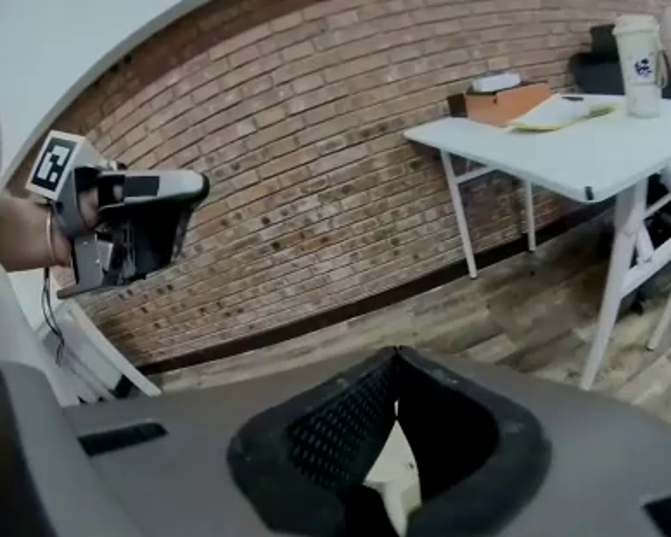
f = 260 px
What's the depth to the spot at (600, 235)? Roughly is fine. 82 centimetres.
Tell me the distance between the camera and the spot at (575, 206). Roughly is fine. 98 centimetres.
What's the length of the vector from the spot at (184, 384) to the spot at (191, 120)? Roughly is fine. 138 centimetres.
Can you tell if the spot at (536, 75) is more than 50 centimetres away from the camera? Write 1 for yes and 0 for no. 1
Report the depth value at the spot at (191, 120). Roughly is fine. 86 centimetres.
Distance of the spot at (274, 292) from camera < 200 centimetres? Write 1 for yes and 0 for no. 1
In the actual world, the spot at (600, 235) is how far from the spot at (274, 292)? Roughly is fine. 157 centimetres.
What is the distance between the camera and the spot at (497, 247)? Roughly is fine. 112 centimetres.
